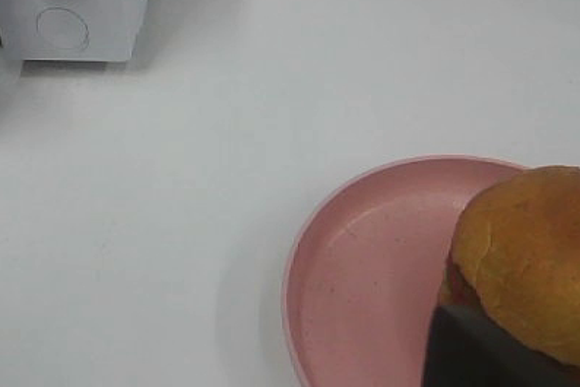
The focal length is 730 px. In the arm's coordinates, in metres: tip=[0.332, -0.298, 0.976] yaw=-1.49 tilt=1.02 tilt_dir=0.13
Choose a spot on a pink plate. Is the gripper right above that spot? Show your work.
Pink plate: at (367, 275)
Going straight down, the gripper lands: below the image
Error right in the image ≈ 0.076 m
Error up in the image ≈ 0.145 m
Image right, in the arm's axes = (cos(yaw), sin(yaw)) = (cos(-1.49), sin(-1.49)) = (0.081, -0.997)
Image up, in the arm's axes = (-sin(yaw), cos(yaw)) = (0.997, 0.081)
Move = error right · image right + error up · image up = 0.076 · (0.081, -0.997) + 0.145 · (0.997, 0.081) = (0.151, -0.064) m
New position = tip + move = (0.332, -0.298) + (0.151, -0.064) = (0.483, -0.362) m
Distance to move = √(0.151² + (-0.064)²) = 0.164 m
Lined up (within 0.02 m)? 0.164 ≥ 0.02, so no
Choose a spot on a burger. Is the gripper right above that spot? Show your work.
Burger: at (567, 263)
Going straight down, the gripper lands: below the image
Error right in the image ≈ 0.131 m
Error up in the image ≈ 0.091 m
Image right, in the arm's axes = (cos(yaw), sin(yaw)) = (cos(-1.49), sin(-1.49)) = (0.081, -0.997)
Image up, in the arm's axes = (-sin(yaw), cos(yaw)) = (0.997, 0.081)
Move = error right · image right + error up · image up = 0.131 · (0.081, -0.997) + 0.091 · (0.997, 0.081) = (0.101, -0.123) m
New position = tip + move = (0.332, -0.298) + (0.101, -0.123) = (0.433, -0.421) m
Distance to move = √(0.101² + (-0.123)²) = 0.159 m
Lined up (within 0.02 m)? 0.159 ≥ 0.02, so no
